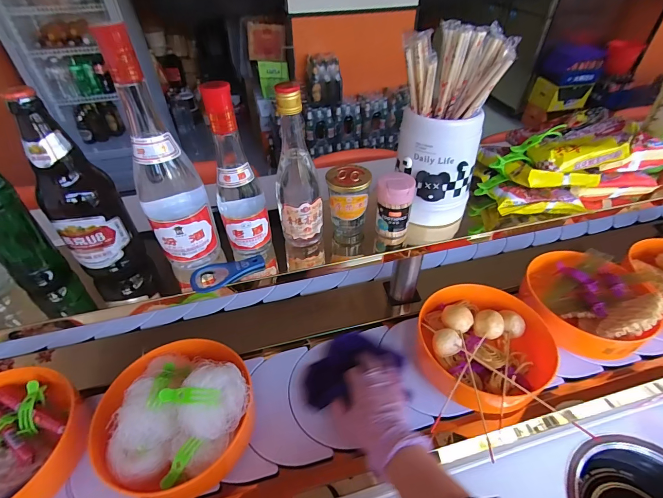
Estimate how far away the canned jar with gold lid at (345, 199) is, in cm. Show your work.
Edges: (348, 164), (348, 244)
Actual size ≈ 11.3 cm
Apparent size = 244 − 164 = 80 px
Focal length ≈ 350 px
Depth = focal length × actual size ÷ apparent size = 350 × 11.3 ÷ 80 = 49.4 cm
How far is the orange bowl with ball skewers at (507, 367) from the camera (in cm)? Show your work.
Edges: (470, 283), (470, 438)
Actual size ≈ 24.2 cm
Apparent size = 438 − 283 = 155 px
Depth = focal length × actual size ÷ apparent size = 350 × 24.2 ÷ 155 = 54.6 cm
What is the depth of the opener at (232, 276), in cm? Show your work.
Edges: (190, 283), (265, 264)
Actual size ≈ 10.1 cm
Apparent size = √((265 − 190)² + (283 − 264)²) = 77 px
Depth = focal length × actual size ÷ apparent size = 350 × 10.1 ÷ 77 = 45.9 cm
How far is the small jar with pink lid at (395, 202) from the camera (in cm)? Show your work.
Edges: (393, 172), (392, 242)
Actual size ≈ 9.7 cm
Apparent size = √((393 − 392)² + (242 − 172)²) = 70 px
Depth = focal length × actual size ÷ apparent size = 350 × 9.7 ÷ 70 = 48.5 cm
